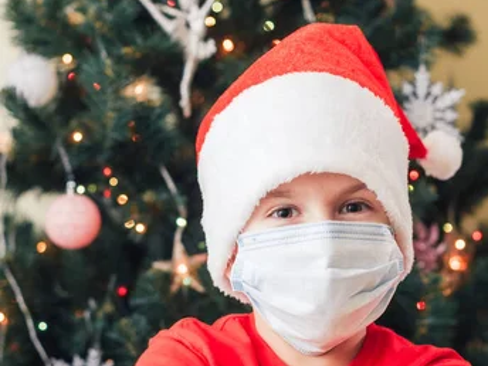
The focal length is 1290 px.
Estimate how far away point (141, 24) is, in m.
1.67
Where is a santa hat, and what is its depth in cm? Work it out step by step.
Location: (305, 134)
Endpoints: (200, 187), (390, 91)
Size in the image = √((390 - 200)² + (187 - 91)²) = 213 px
True size ≈ 20.1 cm
Distance from the camera = focal length × true size / size in the image = 1290 × 20.1 / 213 = 121.7 cm
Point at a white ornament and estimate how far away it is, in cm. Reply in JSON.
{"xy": [186, 27], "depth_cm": 164.1}
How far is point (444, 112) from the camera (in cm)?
167.8
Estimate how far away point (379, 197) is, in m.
1.18
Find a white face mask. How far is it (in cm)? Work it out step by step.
Location: (318, 280)
Endpoints: (231, 284), (403, 273)
Size in the image = √((403 - 231)² + (284 - 273)²) = 172 px
True size ≈ 15.5 cm
Distance from the camera = focal length × true size / size in the image = 1290 × 15.5 / 172 = 116.2 cm
